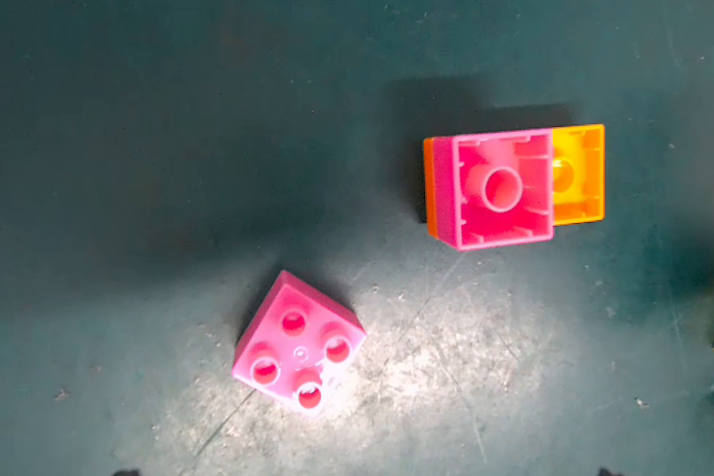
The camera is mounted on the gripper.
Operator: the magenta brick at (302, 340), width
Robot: 1.3 inches.
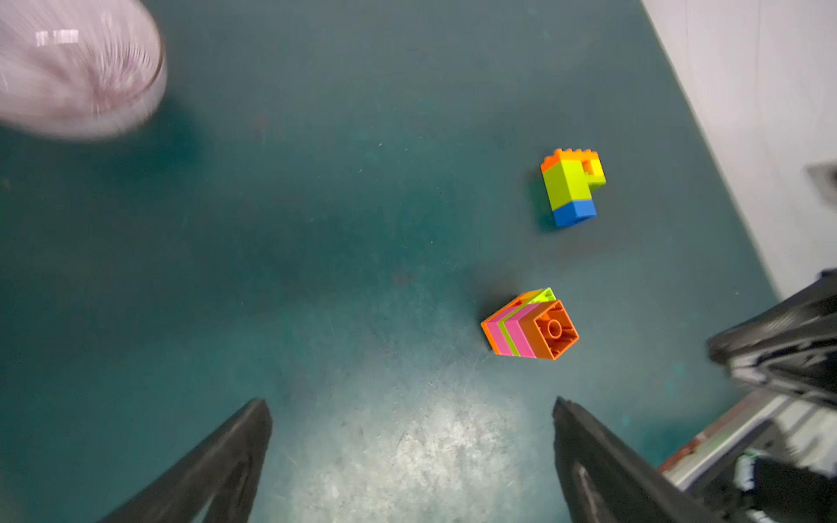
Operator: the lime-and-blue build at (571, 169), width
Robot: 2.9 inches.
